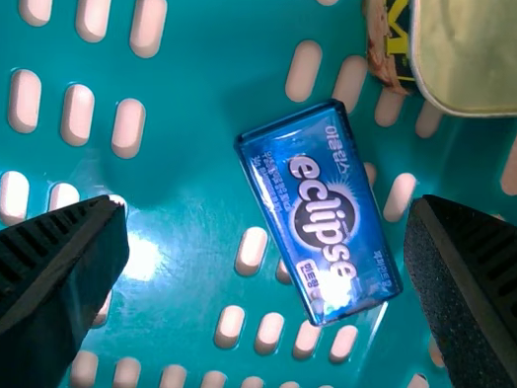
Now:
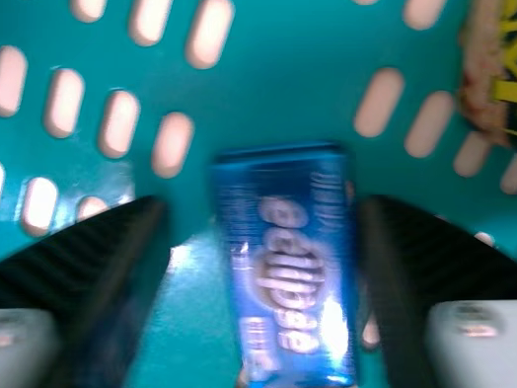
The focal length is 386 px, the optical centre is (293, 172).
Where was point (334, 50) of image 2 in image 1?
[259, 30]
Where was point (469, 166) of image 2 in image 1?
[388, 118]
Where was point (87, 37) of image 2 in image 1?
[39, 39]
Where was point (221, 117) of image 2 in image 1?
[169, 98]
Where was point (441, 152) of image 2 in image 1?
[362, 108]
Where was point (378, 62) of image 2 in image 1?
[297, 37]
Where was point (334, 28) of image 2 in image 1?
[256, 11]
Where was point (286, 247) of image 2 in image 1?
moved
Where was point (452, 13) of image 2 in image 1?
out of view
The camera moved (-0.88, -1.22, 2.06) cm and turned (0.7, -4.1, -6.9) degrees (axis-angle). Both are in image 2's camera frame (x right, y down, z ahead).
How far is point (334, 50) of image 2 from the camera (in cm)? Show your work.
In image 1: (259, 30)
Lens distortion: small
With the camera's turn undone = (259, 30) rotated by (-0.7, 4.1, 6.9) degrees = (304, 34)
Shift in x = 304 - 334 = -30 px
Pixels from centre = 304 - 293 = 11 px
Depth = (focal length * move right - pixels from centre * move ahead) / shift = (386 * (-0.88) - 11 * 2.06) / (-30) = (-339.68 - 22.66) / (-30) = -362.34 / (-30) = 12.1 cm
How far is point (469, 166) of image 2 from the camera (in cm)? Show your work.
In image 1: (388, 118)
Lens distortion: small
With the camera's turn undone = (388, 118) rotated by (-0.7, 4.1, 6.9) degrees = (423, 135)
Shift in x = 423 - 469 = -46 px
Pixels from centre = 423 - 293 = 130 px
Depth = (focal length * move right - pixels from centre * move ahead) / shift = (386 * (-0.88) - 130 * 2.06) / (-46) = (-339.68 - 267.8) / (-46) = -607.48 / (-46) = 13.2 cm
